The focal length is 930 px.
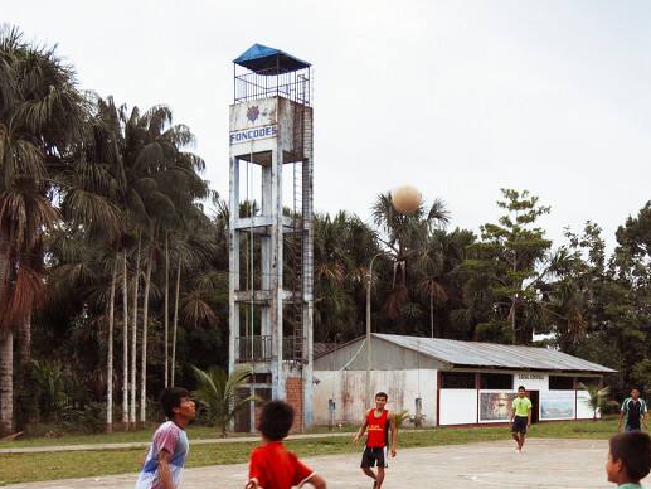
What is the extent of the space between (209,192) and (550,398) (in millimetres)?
17862

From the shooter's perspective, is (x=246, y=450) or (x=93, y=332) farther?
(x=93, y=332)

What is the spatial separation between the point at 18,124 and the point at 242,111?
8.08 m

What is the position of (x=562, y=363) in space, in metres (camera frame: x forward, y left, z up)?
(43.97, -11.09, -5.64)

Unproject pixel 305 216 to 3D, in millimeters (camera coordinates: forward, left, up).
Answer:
(32688, 728, 949)

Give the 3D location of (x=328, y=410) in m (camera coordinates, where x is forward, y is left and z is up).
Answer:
(37.47, -0.09, -6.76)

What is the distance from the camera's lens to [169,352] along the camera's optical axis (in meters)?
39.4

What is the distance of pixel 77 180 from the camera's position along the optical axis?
2989cm

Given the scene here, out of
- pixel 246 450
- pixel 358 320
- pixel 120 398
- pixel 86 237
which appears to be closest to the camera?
pixel 246 450

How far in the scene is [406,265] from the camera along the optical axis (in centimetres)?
5140

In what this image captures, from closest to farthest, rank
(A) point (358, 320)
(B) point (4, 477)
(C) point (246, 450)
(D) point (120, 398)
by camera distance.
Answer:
(B) point (4, 477)
(C) point (246, 450)
(D) point (120, 398)
(A) point (358, 320)

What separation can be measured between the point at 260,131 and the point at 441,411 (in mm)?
12608

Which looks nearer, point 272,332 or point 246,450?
point 246,450

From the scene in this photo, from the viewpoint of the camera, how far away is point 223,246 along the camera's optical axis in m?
44.9

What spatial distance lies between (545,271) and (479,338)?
5.56 meters

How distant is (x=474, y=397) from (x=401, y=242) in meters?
15.3

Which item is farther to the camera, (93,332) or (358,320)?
(358,320)

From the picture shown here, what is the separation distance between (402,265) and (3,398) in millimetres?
27649

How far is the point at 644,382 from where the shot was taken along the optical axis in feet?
176

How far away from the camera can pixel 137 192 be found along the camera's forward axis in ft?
104

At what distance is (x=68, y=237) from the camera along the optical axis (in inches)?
1338

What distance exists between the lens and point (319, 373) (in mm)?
37943

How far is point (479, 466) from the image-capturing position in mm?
17480
